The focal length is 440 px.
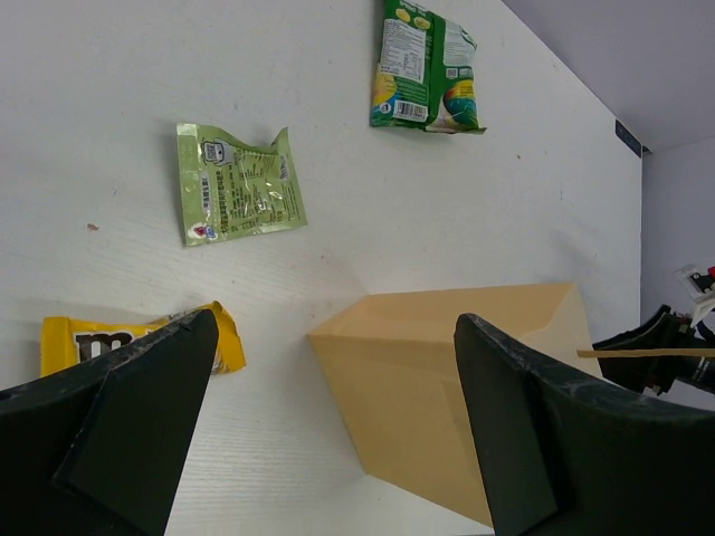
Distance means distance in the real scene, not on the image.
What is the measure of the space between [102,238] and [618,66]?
795 mm

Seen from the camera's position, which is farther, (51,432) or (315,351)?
(315,351)

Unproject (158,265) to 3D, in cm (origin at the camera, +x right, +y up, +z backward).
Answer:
(-14.1, 0.5, -32.3)

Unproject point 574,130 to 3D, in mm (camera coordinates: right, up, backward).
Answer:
(367, 231, -707)

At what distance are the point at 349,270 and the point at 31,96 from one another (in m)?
0.275

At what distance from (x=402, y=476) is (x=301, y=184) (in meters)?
0.265

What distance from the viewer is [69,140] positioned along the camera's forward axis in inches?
11.73

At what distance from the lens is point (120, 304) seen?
1.005 feet

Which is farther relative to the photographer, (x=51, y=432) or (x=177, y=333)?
(x=177, y=333)

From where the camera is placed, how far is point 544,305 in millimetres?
252

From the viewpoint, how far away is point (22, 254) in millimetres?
277

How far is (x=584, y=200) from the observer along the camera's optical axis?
70.2cm

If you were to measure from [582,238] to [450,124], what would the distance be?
13.95 inches

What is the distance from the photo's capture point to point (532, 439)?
87 mm

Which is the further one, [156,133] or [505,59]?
[505,59]

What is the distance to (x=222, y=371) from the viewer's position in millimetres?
333

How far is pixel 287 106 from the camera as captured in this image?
0.400 m

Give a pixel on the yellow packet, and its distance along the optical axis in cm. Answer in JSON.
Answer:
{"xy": [91, 332], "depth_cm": 26.4}
